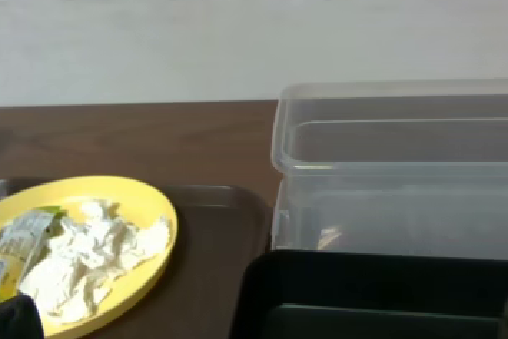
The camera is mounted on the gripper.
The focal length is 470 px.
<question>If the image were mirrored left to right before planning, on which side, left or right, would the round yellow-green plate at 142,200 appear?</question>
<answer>right</answer>
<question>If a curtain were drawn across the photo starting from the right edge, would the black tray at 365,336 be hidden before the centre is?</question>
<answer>yes</answer>
